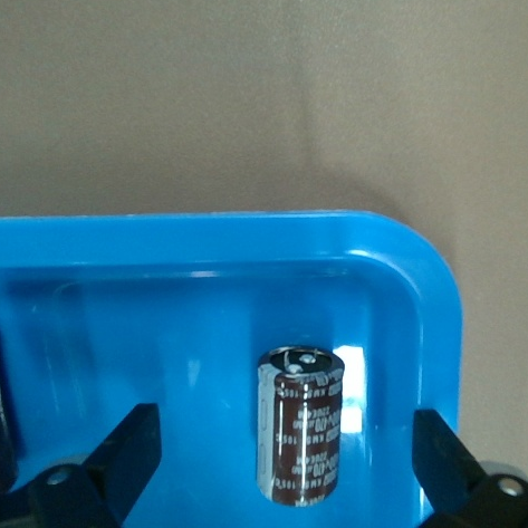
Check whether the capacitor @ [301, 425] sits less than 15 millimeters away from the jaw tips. No
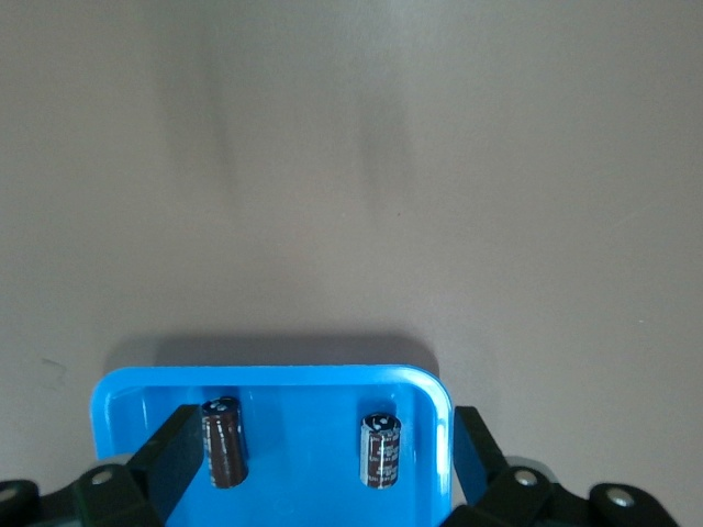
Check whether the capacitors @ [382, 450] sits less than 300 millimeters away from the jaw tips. Yes
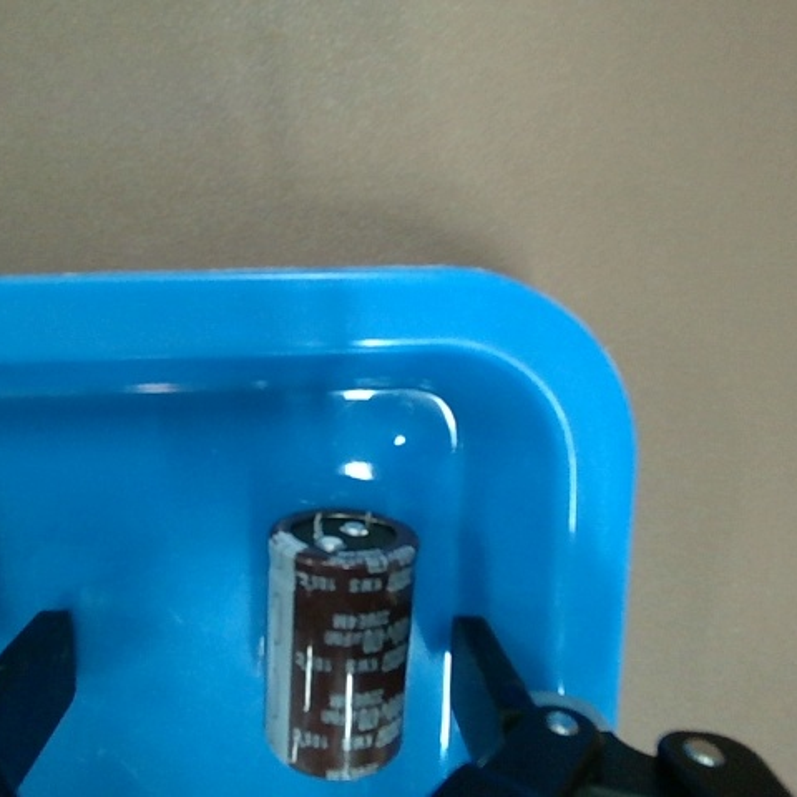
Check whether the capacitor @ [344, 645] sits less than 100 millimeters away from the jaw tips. Yes
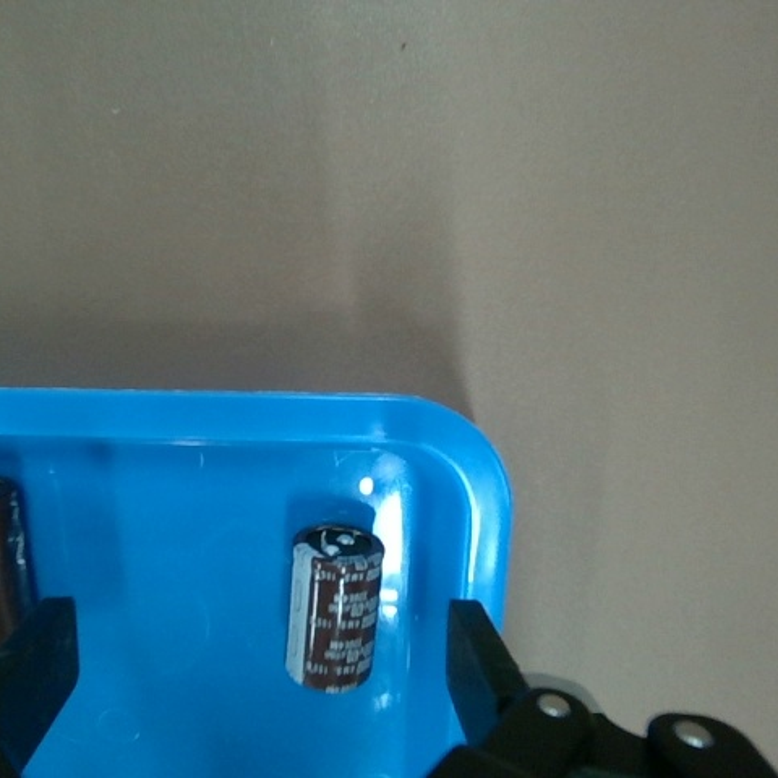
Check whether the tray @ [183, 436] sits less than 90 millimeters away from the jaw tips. Yes
